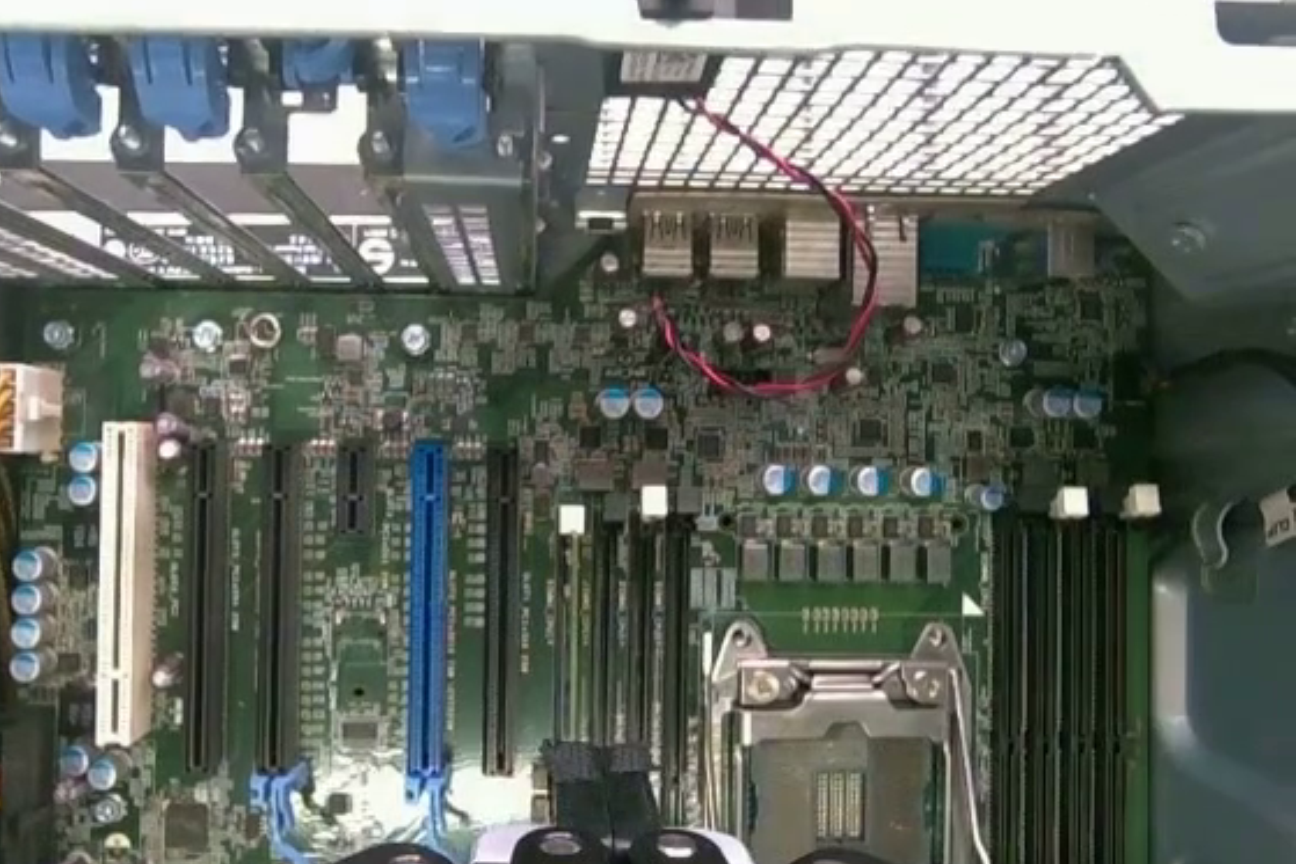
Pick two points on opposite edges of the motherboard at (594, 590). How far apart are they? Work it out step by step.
Physical size ~ 31.2 cm
Edge pixels: (34, 626), (1138, 557)
Size in the image = sqrt((1138 - 34)**2 + (626 - 557)**2) = 1106 px
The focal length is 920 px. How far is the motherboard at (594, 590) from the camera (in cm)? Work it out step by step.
Distance = focal length * physical size / size in the image = 920 * 31.2 / 1106 = 26.0 cm
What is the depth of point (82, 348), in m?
0.257
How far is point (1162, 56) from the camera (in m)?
0.125
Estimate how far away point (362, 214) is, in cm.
18.0
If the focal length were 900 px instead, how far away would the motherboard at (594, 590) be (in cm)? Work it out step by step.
Distance = focal length * physical size / size in the image = 900 * 31.2 / 1106 = 25.4 cm
